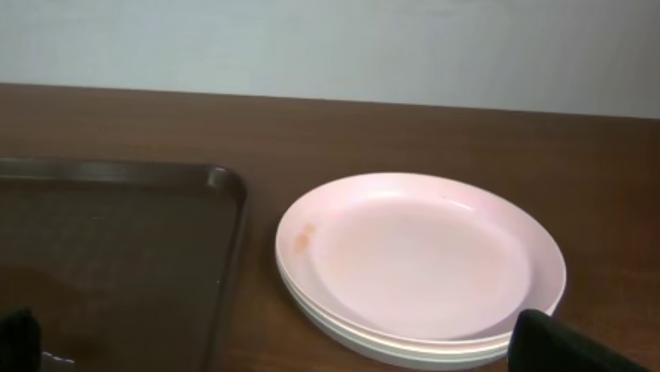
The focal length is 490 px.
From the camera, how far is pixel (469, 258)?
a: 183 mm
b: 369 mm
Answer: b
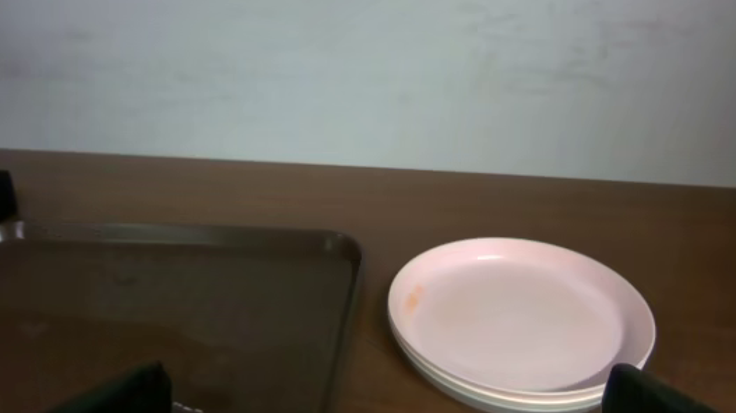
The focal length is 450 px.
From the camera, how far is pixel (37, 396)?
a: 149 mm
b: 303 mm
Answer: b
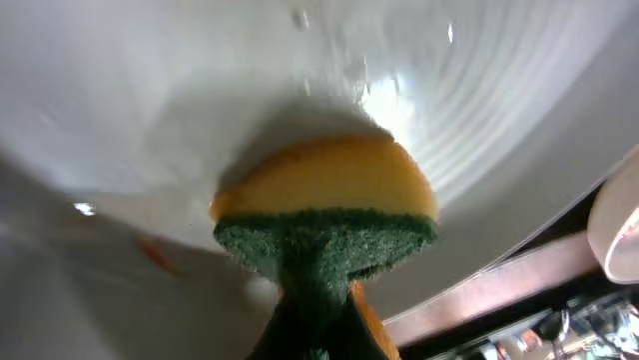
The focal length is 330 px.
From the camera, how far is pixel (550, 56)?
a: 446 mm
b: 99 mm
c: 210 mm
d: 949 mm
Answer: b
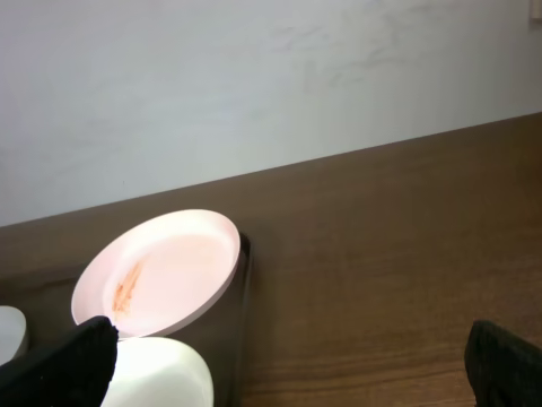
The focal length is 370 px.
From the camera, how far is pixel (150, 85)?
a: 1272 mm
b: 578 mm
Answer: b
